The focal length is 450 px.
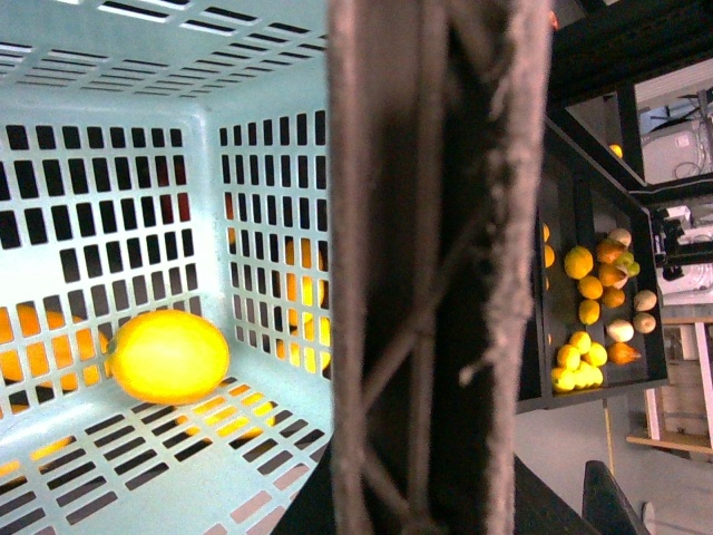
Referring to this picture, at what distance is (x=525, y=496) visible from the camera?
60 millimetres

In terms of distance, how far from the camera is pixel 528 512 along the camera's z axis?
57 mm

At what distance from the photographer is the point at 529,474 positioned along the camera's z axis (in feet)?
0.21
